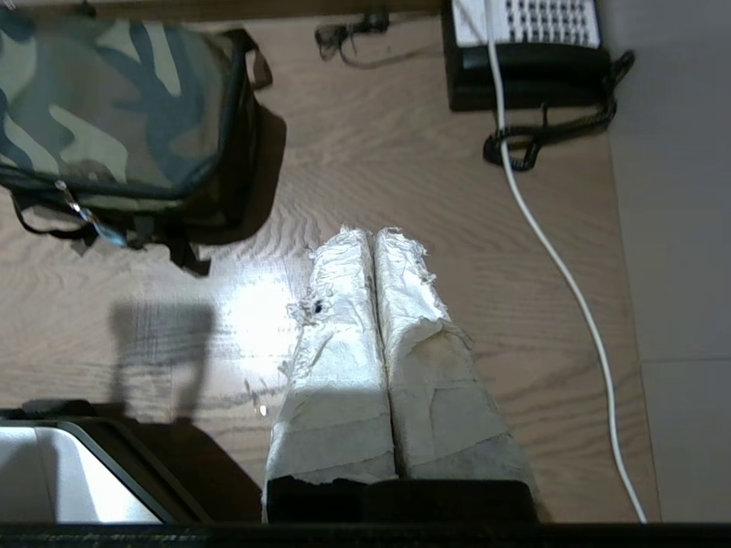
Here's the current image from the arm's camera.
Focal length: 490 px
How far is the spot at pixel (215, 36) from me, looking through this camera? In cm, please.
~52.4 centimetres
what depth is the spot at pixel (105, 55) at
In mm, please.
~506 millimetres
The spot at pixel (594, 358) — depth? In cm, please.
~65.6 centimetres
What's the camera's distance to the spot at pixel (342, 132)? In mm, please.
~701 millimetres
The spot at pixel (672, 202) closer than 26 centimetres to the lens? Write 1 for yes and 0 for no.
0
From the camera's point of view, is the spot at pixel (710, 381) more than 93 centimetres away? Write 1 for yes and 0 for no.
0
